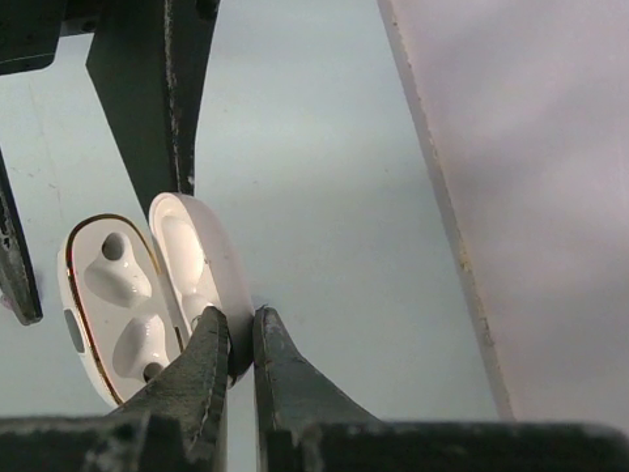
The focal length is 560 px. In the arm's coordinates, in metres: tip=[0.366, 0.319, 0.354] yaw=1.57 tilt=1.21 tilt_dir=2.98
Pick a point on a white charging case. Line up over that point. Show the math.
White charging case: at (137, 293)
Spot straight below the gripper: (85, 388)
Offset right in the image ≈ -0.027 m, after correcting for the viewing angle (in raw pixels, the point is right of the landing spot)
Offset up in the image ≈ 0.007 m
Image right, in the arm's axes = (cos(yaw), sin(yaw)) = (cos(1.57), sin(1.57)) = (0.001, 1.000)
Image up, in the arm's axes = (-sin(yaw), cos(yaw)) = (-1.000, 0.001)
Move = offset right × image right + offset up × image up = -0.027 × (0.001, 1.000) + 0.007 × (-1.000, 0.001) = (-0.007, -0.027) m
New position = tip + move = (0.366, 0.319) + (-0.007, -0.027) = (0.359, 0.292) m
Distance to move = √((-0.007)² + (-0.027)²) = 0.028 m
Already lined up (within 0.02 m)? 0.028 ≥ 0.02, so no
